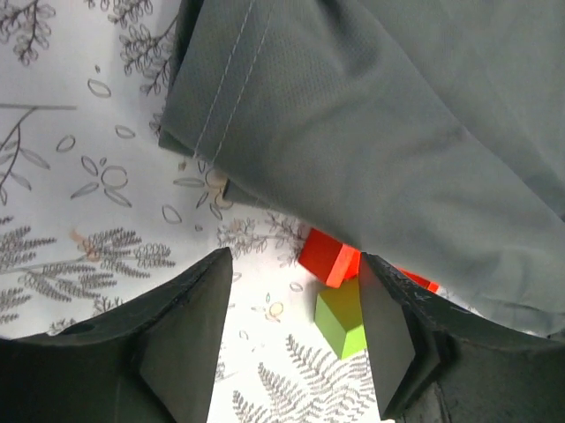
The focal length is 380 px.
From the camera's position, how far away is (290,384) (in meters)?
0.202

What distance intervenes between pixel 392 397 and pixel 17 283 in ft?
0.407

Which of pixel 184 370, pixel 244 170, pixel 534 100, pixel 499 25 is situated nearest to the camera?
pixel 184 370

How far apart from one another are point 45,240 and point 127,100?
54mm

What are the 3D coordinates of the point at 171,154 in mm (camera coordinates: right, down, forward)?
(-40, -21, 140)

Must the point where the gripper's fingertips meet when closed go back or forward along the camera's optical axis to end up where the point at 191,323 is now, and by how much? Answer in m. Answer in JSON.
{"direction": "back", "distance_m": 0.051}

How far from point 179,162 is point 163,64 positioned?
0.111 feet

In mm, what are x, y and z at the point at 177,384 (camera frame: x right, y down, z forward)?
(-24, 40, 88)

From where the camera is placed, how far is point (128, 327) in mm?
76

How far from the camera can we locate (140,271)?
14.7 centimetres

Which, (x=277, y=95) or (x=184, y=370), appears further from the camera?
(x=277, y=95)

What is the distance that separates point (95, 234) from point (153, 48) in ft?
0.219

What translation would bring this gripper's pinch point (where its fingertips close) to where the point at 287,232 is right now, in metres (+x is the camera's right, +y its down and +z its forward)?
(-0.003, -0.011, 0.023)

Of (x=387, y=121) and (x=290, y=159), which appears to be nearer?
(x=290, y=159)

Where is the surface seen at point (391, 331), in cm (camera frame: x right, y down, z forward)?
(2.8, 3.1, 9.6)

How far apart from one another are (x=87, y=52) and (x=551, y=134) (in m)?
0.265

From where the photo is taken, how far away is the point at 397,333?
0.293 feet

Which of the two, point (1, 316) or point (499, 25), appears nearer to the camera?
point (1, 316)

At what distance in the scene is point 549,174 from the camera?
0.251 meters

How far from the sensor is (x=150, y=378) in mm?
72

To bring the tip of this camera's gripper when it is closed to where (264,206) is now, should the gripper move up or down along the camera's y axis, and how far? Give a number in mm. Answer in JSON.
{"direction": "up", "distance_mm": 22}

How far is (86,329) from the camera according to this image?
76 mm

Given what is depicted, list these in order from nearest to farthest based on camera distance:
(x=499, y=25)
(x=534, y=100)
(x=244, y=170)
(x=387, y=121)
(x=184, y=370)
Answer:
(x=184, y=370), (x=244, y=170), (x=387, y=121), (x=499, y=25), (x=534, y=100)

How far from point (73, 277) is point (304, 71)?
111 millimetres

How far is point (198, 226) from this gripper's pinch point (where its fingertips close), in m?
0.041

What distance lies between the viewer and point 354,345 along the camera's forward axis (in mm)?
175

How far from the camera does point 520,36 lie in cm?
20.2
